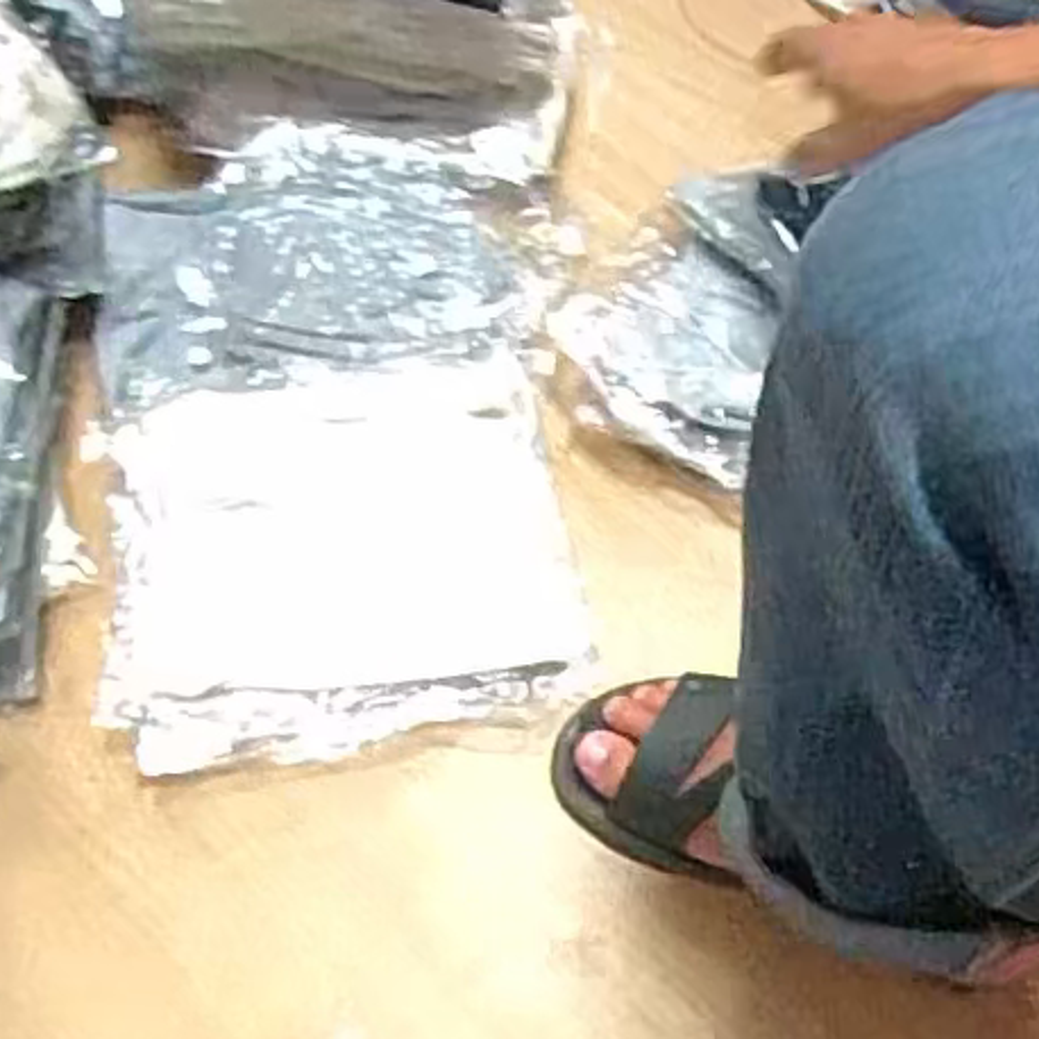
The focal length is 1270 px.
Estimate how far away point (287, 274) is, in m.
0.779
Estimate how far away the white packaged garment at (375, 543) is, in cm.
72.3
